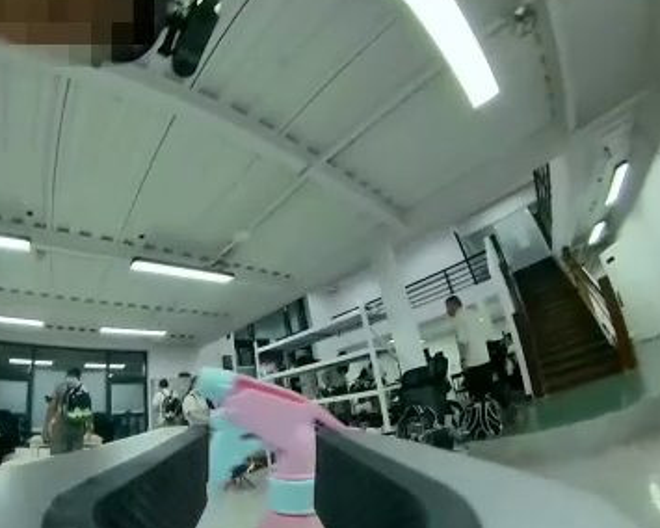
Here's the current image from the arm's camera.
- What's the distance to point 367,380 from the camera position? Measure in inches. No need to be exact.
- 129 in.
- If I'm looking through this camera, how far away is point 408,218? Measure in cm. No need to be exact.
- The depth is 348 cm.
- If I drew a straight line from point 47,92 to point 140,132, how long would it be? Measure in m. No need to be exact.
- I get 0.70 m.
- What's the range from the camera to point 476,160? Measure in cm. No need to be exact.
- Roughly 292 cm from the viewpoint.
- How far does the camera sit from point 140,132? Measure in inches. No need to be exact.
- Close to 64 in.
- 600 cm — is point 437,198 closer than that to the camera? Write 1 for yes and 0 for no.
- 1
